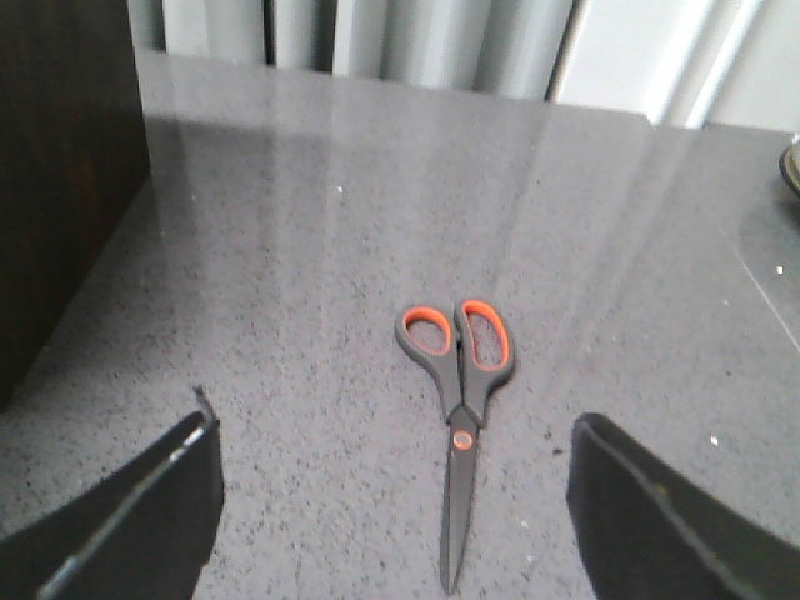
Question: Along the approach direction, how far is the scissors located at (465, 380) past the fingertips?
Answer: 9.0 in

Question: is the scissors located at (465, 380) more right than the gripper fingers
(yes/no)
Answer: yes

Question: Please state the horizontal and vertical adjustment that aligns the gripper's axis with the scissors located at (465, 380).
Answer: right by 1.6 in, down by 4.4 in

